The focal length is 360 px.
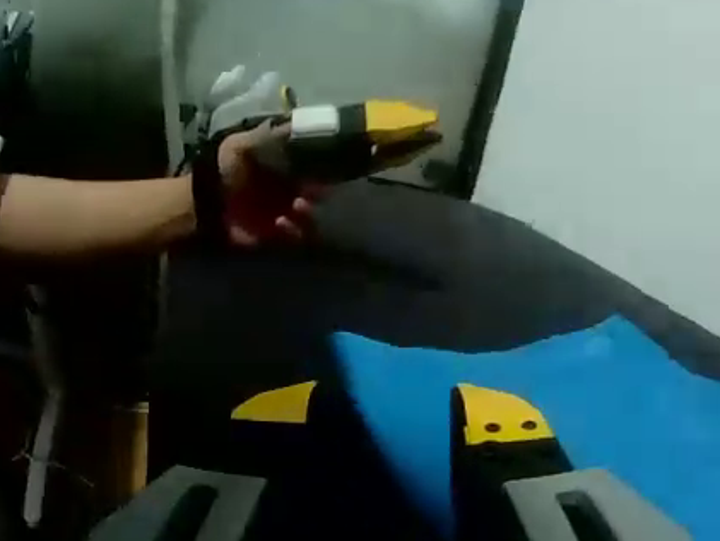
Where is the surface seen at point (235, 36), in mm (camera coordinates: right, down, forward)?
(-293, -504, 649)

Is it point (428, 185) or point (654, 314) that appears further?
point (428, 185)

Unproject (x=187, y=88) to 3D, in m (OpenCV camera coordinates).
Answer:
(-0.403, -0.393, 0.677)

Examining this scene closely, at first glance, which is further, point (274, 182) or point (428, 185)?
point (428, 185)

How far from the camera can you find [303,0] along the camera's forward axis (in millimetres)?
646

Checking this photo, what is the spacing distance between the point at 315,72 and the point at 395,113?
25.23 inches

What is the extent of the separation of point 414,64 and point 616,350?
816 millimetres

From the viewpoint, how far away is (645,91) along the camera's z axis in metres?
0.48

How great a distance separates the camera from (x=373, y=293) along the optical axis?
0.919 ft

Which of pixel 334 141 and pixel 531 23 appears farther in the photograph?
pixel 531 23

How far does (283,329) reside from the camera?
0.21 metres

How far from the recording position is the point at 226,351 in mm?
174

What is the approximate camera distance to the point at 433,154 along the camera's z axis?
952mm

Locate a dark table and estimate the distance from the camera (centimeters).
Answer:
[413, 266], 35.6 centimeters

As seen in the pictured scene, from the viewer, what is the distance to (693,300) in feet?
1.39

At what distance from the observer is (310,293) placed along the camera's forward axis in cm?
25.5

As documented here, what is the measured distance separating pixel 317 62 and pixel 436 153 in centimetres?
41.6

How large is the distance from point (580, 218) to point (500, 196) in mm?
259

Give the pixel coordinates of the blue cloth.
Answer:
(654,428)
